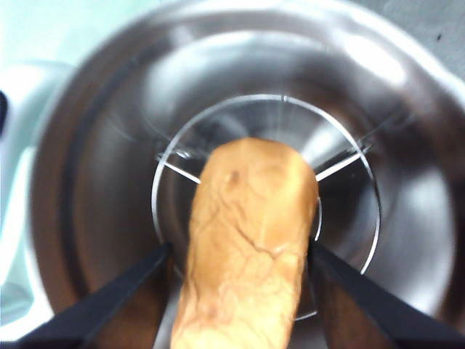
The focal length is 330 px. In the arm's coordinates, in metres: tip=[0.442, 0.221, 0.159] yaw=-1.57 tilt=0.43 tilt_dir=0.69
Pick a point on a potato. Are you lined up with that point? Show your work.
Potato: pixel (247, 241)
Where the gripper would land: (241, 252)
Error right in the picture: about 0.006 m
Error up in the picture: about 0.009 m
Picture right, in the arm's axes = (cos(yaw), sin(yaw)) = (cos(-1.57), sin(-1.57)) = (0.001, -1.000)
Picture up, in the arm's axes = (-sin(yaw), cos(yaw)) = (1.000, 0.001)
Move = error right * picture right + error up * picture up = 0.006 * (0.001, -1.000) + 0.009 * (1.000, 0.001) = (0.009, -0.006) m
New position = tip + move = (0.442, 0.221) + (0.009, -0.006) = (0.451, 0.215) m
Length of the move = sqrt(0.009^2 + (-0.006)^2) = 0.011 m
Lined up (within 0.02 m)? 0.011 < 0.02, so yes
